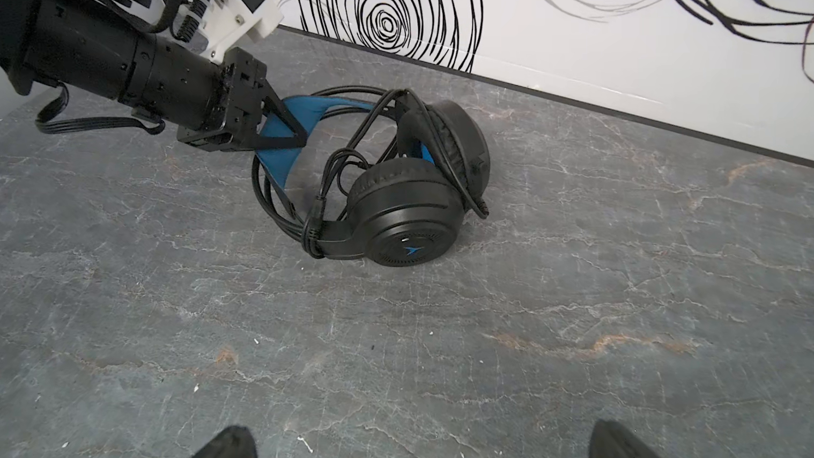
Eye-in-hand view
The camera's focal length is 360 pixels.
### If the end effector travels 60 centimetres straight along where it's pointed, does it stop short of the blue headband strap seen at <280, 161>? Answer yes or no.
no

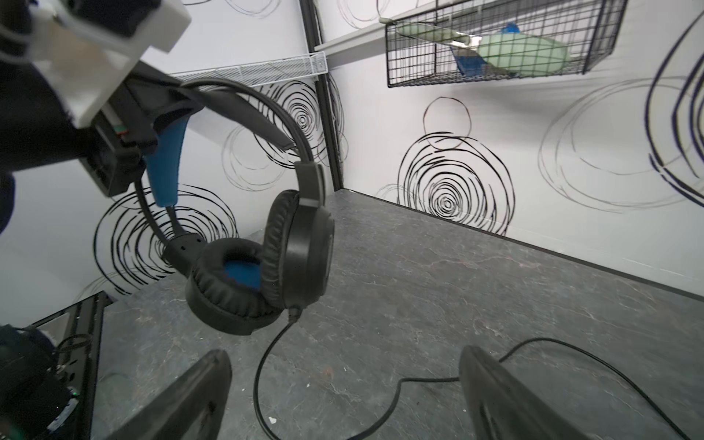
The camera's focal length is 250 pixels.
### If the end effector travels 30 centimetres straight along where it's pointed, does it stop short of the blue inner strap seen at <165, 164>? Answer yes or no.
no

